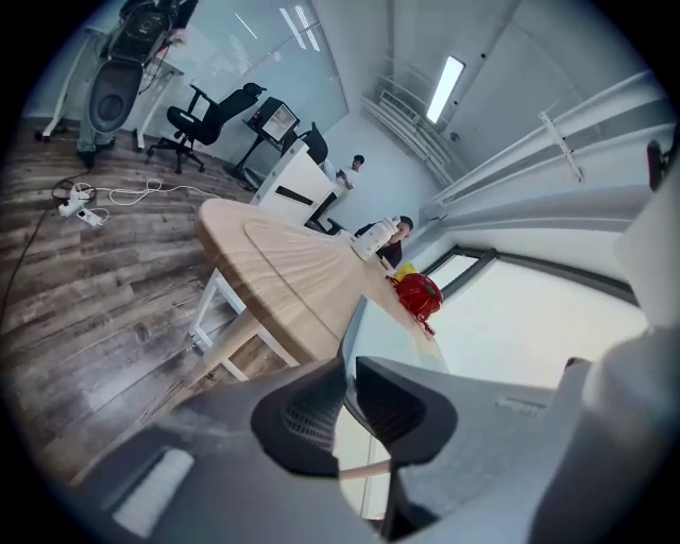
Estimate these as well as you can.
Which of these is closer to the viewer: the point at (296, 351) or the point at (355, 138)?
Between the point at (296, 351) and the point at (355, 138), the one that comes first in depth is the point at (296, 351).

From where the camera stands, is the point at (463, 330) or the point at (324, 217) closer?
Of the two, the point at (463, 330) and the point at (324, 217), the one nearest the camera is the point at (463, 330).

The point at (449, 351) and the point at (361, 132): which one is nearer to the camera?
In this photo, of the point at (449, 351) and the point at (361, 132), the one closer to the camera is the point at (449, 351).

is the point at (455, 250) closer than 4 m to the camera
Reply YES or NO.
YES.

